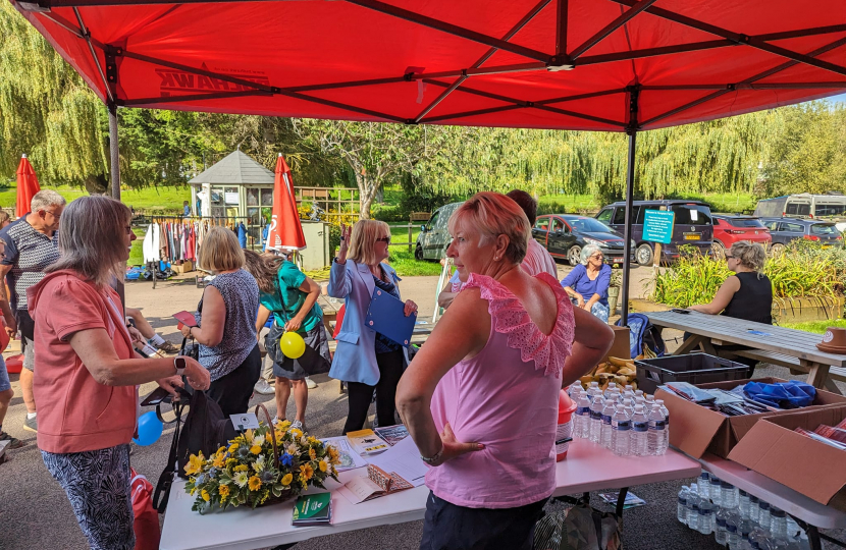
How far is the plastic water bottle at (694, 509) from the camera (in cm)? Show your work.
Edge pixels: (694, 483), (692, 529)
Real size ≈ 25.2 cm
Size in the image = sqrt((694 - 692)^2 + (529 - 483)^2) = 46 px
Focal length ≈ 550 px
Distance = focal length * real size / size in the image = 550 * 25.2 / 46 = 301.3 cm
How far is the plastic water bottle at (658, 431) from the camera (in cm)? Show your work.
Edge pixels: (656, 402), (656, 455)
Real size ≈ 22.3 cm
Size in the image = 455 - 402 = 53 px
Distance = focal length * real size / size in the image = 550 * 22.3 / 53 = 231.4 cm
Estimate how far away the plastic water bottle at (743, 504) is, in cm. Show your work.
Edge pixels: (744, 490), (743, 519)
Real size ≈ 14.7 cm
Size in the image = sqrt((744 - 743)^2 + (519 - 490)^2) = 29 px
Distance = focal length * real size / size in the image = 550 * 14.7 / 29 = 278.8 cm
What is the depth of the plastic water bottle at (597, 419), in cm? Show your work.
Edge pixels: (598, 394), (594, 442)
Real size ≈ 21.6 cm
Size in the image = sqrt((598 - 594)^2 + (442 - 394)^2) = 48 px
Distance = focal length * real size / size in the image = 550 * 21.6 / 48 = 247.5 cm
